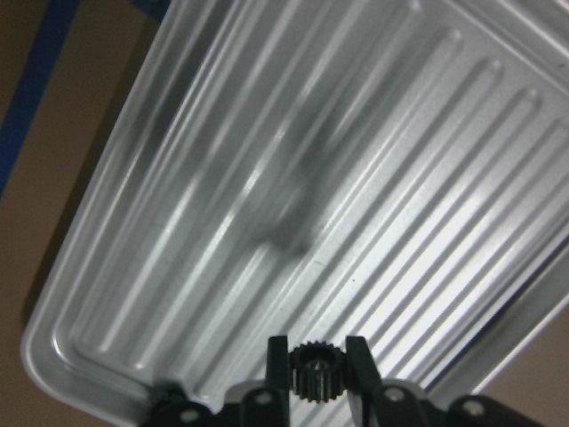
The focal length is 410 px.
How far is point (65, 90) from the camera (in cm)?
16.2
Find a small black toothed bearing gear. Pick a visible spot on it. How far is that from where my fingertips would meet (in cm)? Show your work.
Where the fingertips would meet: at (316, 362), depth ≈ 16.0 cm
Small black toothed bearing gear: at (316, 362), depth ≈ 13.9 cm
Forward = object depth - fingertip depth = 13.9 - 16.0 = -2.1 cm
Right of the fingertips ≈ -0.2 cm
Down from the fingertips ≈ -0.8 cm
Total distance = sqrt(forward^2 + right^2 + down^2) = sqrt((-2.1)^2 + (-0.2)^2 + (-0.8)^2) = 2.3 cm
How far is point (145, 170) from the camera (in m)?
0.173
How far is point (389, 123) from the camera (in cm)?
16.7
